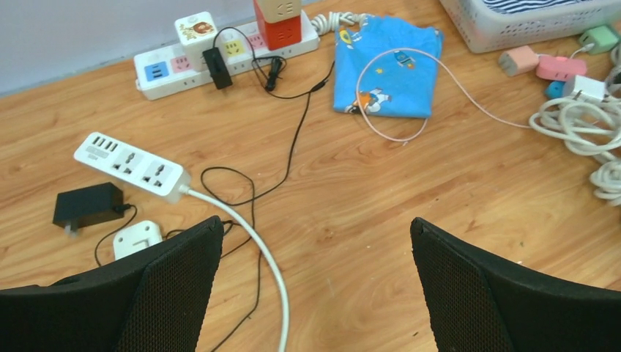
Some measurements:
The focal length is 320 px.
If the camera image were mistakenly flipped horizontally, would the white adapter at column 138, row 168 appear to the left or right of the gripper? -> right
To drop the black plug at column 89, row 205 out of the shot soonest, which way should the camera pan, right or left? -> right
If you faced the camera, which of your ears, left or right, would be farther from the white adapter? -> left
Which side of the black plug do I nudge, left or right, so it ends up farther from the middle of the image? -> right
